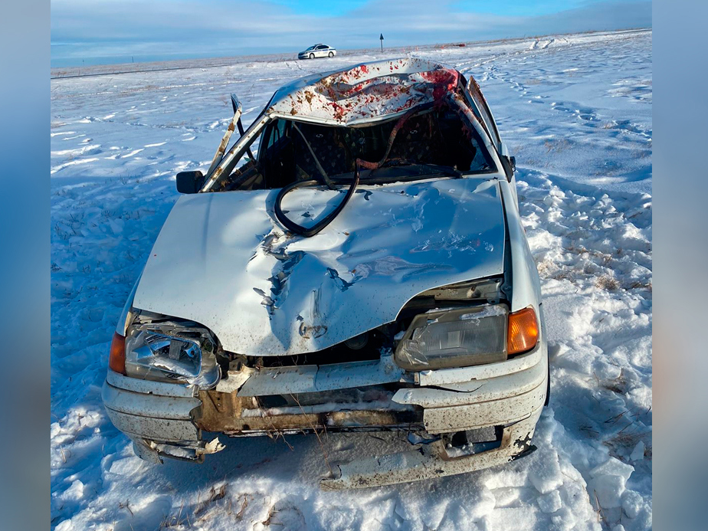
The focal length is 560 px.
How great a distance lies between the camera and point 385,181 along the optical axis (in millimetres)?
3176

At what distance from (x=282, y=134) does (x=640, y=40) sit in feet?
92.5

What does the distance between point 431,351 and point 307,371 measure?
20.5 inches

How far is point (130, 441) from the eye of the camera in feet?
9.24

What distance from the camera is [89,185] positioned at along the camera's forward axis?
23.9 ft

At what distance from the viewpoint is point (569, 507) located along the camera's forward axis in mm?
2201

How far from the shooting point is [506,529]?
2.15 m

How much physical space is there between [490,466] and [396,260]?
0.93 meters

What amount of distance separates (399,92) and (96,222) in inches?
144

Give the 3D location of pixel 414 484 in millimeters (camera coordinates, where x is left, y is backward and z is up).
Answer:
(-263, -2421, -946)

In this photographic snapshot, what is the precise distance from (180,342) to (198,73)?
86.4 ft

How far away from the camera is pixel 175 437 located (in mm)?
2281

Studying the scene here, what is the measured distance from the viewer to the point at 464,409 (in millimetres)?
2120

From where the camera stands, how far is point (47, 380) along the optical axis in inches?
75.5

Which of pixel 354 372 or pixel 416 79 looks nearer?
pixel 354 372

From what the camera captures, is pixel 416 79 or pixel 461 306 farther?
pixel 416 79

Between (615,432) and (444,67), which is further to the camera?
(444,67)

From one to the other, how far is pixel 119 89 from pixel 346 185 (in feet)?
66.6

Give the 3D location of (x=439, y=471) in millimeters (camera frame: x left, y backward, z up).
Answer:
(-342, -2247, -826)

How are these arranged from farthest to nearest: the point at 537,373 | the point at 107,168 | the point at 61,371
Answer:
the point at 107,168 → the point at 61,371 → the point at 537,373

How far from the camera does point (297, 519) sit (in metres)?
2.31

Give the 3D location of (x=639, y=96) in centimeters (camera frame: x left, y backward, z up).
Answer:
(-536, -1049, 316)

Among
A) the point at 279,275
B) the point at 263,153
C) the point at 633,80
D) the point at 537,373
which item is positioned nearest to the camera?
the point at 537,373
